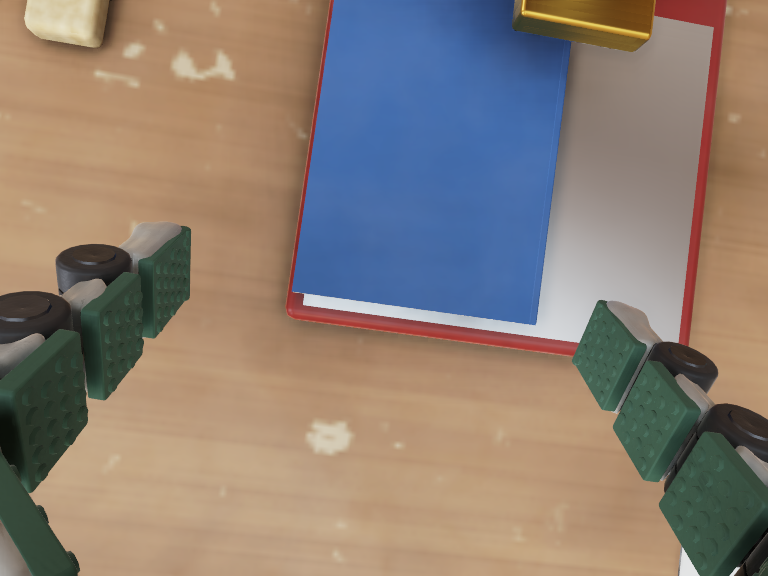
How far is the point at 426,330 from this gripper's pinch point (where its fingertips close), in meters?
0.08

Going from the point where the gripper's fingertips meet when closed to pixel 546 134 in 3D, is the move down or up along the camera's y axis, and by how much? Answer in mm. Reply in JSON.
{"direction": "up", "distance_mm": 70}

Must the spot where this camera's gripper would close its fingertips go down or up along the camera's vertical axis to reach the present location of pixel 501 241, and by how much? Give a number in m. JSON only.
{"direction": "up", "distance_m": 0.023}

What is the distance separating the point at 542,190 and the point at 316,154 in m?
0.10

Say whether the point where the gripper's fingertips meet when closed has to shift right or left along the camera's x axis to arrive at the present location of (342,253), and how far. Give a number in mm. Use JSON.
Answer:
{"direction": "left", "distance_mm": 20}

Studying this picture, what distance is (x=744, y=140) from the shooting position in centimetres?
26.4

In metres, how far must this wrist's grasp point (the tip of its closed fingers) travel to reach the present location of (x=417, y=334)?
0.09

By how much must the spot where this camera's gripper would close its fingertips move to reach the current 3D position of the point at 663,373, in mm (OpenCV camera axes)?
(62, 17, -32)

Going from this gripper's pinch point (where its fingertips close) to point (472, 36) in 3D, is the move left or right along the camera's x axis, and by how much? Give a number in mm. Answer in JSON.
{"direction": "right", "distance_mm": 36}

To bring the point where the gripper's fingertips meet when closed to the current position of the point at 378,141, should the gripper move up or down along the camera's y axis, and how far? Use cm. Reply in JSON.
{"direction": "up", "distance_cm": 6.5}

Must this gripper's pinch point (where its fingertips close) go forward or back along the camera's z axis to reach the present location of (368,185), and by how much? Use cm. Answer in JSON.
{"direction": "forward", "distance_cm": 6.7}

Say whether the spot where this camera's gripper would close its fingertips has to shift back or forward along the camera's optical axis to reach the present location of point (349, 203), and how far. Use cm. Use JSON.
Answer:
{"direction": "forward", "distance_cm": 6.6}

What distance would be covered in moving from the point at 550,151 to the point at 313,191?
4.11 inches

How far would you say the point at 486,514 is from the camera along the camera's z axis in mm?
247

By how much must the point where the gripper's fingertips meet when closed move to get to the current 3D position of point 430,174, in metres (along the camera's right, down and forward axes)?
(0.017, -0.051, 0.069)

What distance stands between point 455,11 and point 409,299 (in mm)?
127

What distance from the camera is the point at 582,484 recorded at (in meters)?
0.25

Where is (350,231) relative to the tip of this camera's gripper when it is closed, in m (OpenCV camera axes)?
(-0.017, -0.026, 0.065)

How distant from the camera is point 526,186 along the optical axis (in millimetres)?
222

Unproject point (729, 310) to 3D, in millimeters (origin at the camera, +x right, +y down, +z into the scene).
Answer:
(176, 11, 261)
